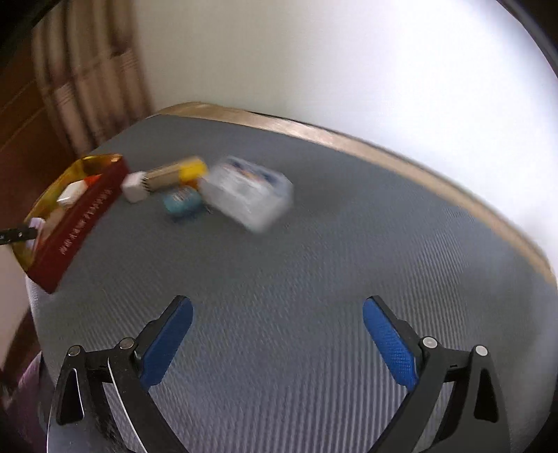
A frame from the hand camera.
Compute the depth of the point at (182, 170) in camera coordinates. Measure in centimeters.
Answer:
It's about 25.2 centimeters away.
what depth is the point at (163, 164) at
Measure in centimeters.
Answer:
Looks like 28.8 centimeters.
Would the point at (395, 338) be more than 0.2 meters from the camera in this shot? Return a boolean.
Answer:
false
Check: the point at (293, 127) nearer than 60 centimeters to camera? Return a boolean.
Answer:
true
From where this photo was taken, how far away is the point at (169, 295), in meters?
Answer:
Somewhere near 0.186 meters.
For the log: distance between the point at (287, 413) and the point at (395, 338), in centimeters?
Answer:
Roughly 13.2 centimeters in a straight line.
